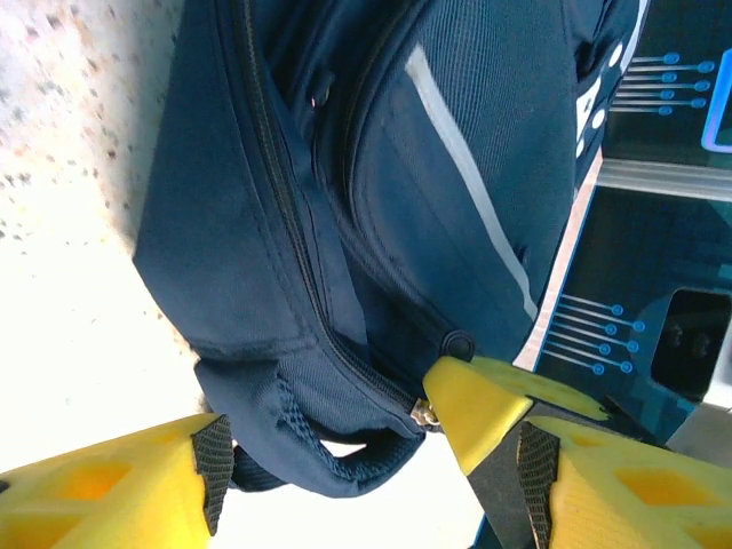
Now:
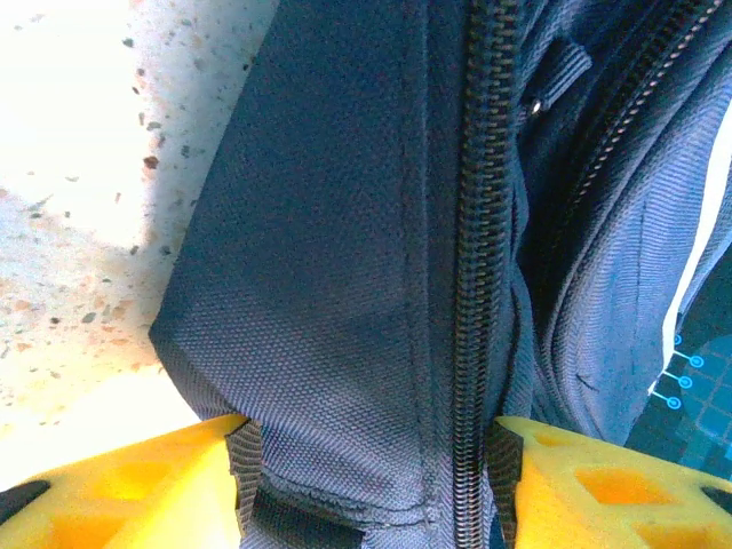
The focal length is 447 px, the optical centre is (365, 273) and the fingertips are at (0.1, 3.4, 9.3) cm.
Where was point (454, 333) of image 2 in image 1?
[281, 211]
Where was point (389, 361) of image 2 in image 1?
[253, 245]
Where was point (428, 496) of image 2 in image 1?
[303, 329]
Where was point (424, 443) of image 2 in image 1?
[287, 294]
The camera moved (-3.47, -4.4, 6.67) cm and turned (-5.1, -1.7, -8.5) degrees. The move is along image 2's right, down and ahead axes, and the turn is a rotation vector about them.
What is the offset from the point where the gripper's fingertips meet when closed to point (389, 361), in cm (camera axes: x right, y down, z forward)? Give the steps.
Same point in image 1: (253, 245)
Lens distortion: small
Without the rotation = (253, 245) rotated by (5.1, 1.7, 8.5) degrees = (274, 190)
Shift in y = 190 - 361 = -171 px
Pixels from centre = 190 - 273 = -83 px
Depth = (focal length * move down - pixels from centre * move ahead) / shift = (447 * (-4.4) - (-83) * 6.67) / (-171) = (-1966.8 - (-553.61)) / (-171) = -1413.19 / (-171) = 8.3 cm
Right of the camera = (x - centre x) * depth / focal length = (389 - 365) * 8.3 / 447 = 0.4 cm
Down from the camera = (y - centre y) * depth / focal length = (361 - 273) * 8.3 / 447 = 1.6 cm
Offset = (right, down, depth) - fingertips = (0.4, 1.6, 8.3) - (0.1, 3.4, 9.3) = (0.3, -1.8, -1.0) cm
Between the fingers? no
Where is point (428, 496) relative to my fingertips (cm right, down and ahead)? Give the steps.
Same point in image 1: (303, 329)
Lens distortion: small
Without the rotation = (303, 329) rotated by (5.1, 1.7, 8.5) degrees = (312, 280)
Shift in y = 280 - 496 = -216 px
Pixels from centre = 280 - 273 = 7 px
Depth = (focal length * move down - pixels from centre * move ahead) / shift = (447 * (-4.4) - 7 * 6.67) / (-216) = (-1966.8 - 46.69) / (-216) = -2013.49 / (-216) = 9.3 cm
Right of the camera = (x - centre x) * depth / focal length = (428 - 365) * 9.3 / 447 = 1.3 cm
Down from the camera = (y - centre y) * depth / focal length = (496 - 273) * 9.3 / 447 = 4.6 cm
Offset = (right, down, depth) - fingertips = (1.3, 4.6, 9.3) - (0.1, 3.4, 9.3) = (1.2, 1.2, 0.0) cm
Between the fingers? maybe
